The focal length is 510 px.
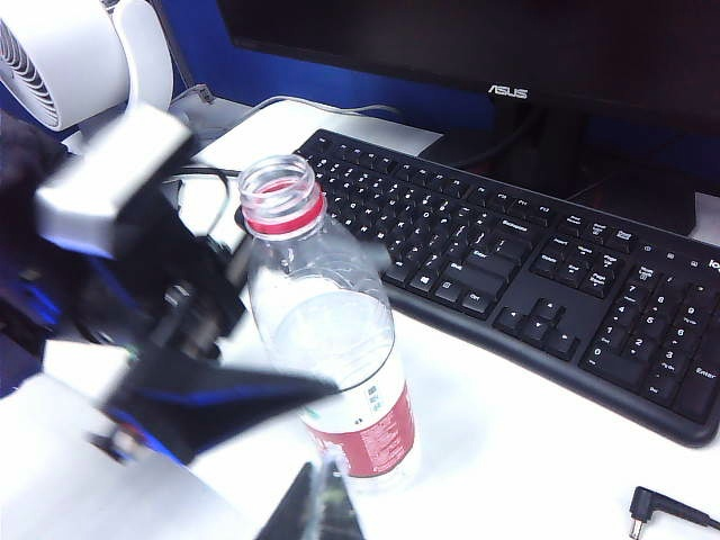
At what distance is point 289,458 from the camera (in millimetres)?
355

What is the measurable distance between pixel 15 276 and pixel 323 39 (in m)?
0.315

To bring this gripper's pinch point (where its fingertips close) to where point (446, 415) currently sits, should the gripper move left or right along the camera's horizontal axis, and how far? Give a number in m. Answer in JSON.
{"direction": "right", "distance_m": 0.065}

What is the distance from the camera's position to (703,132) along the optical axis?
0.313 metres

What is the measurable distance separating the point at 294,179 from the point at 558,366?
0.246 meters

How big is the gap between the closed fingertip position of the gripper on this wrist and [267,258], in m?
0.125

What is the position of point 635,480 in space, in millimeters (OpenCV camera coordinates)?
(161, 128, 309)

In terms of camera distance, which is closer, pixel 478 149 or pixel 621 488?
pixel 621 488

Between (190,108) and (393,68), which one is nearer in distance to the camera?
(393,68)

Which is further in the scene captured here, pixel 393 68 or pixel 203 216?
pixel 203 216

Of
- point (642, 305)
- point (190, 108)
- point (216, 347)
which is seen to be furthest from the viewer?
point (190, 108)

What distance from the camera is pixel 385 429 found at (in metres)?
0.271

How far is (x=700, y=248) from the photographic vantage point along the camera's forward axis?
1.248 ft

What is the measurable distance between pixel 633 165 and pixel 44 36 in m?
0.618

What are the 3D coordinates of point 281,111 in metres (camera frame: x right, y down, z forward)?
(-0.117, -0.216, 0.708)

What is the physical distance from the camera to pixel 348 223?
481 millimetres

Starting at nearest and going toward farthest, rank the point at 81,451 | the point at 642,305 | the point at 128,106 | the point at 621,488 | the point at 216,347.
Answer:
1. the point at 216,347
2. the point at 621,488
3. the point at 642,305
4. the point at 81,451
5. the point at 128,106

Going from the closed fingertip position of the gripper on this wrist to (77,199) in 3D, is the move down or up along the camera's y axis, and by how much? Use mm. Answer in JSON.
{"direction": "up", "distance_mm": 63}

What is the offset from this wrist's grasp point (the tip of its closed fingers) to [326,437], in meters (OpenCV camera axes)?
(-0.012, 0.052, 0.174)

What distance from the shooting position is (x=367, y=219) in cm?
47.6

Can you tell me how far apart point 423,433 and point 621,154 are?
342mm

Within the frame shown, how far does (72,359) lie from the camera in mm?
274

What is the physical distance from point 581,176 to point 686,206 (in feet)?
0.298

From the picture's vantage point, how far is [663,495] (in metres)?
0.286

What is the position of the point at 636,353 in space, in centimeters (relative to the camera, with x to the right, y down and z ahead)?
(17.9, 5.7, 34.1)

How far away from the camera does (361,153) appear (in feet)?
1.769

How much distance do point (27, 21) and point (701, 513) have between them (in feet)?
2.341
